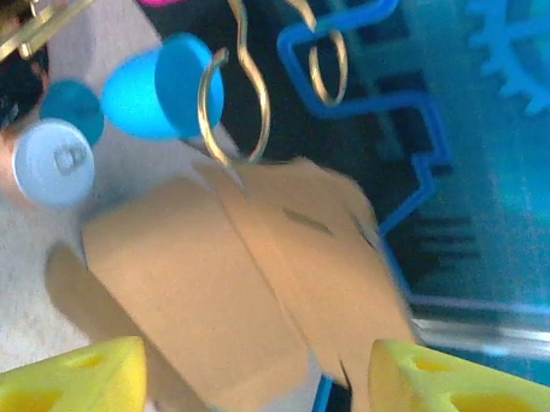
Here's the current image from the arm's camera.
### Which is more close to camera, the spot at <19, 358> or the spot at <392, 221>?
spot at <19, 358>

### Estimate the distance between the camera and the spot at <489, 246>. Give it in cm. Number only.
71.8

### Say whether the spot at <288, 398> is located less than 200 cm from the camera that shot this. (Y/N)
Y

### The spot at <536, 335> and the spot at <492, 78>: which of them is farther from the lens?
spot at <536, 335>

### Need depth of the spot at <217, 140> from the camera. Give it in cm. Number only.
67.2

### what's the real distance the spot at <492, 78> to the spot at <288, 398>
Give it in cm. Number only.
59.9

